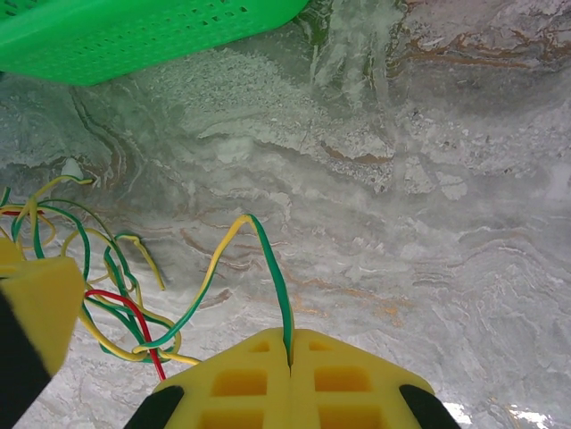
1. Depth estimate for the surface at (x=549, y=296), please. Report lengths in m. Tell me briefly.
Looks like 0.160 meters.
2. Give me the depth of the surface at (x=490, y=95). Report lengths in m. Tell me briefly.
I'd estimate 0.171 meters.
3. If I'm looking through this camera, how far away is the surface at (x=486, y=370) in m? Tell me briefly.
Estimated at 0.167 meters.
